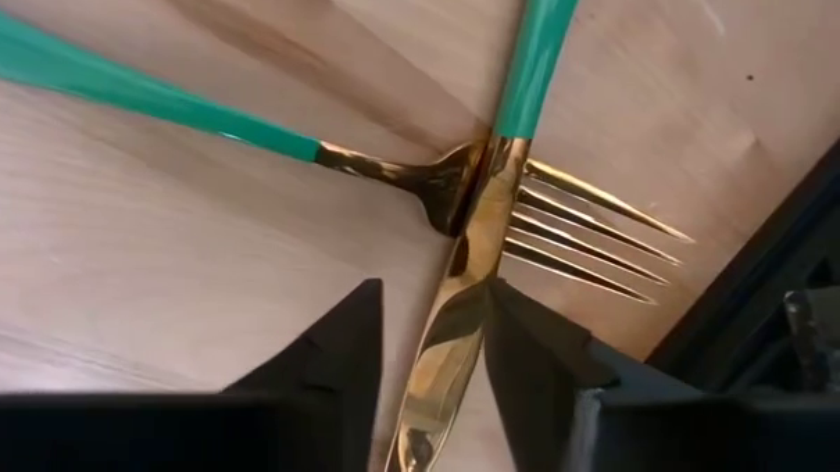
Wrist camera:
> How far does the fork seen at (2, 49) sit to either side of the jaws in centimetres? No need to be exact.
8 to the left
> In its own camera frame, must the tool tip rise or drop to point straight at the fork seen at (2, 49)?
up
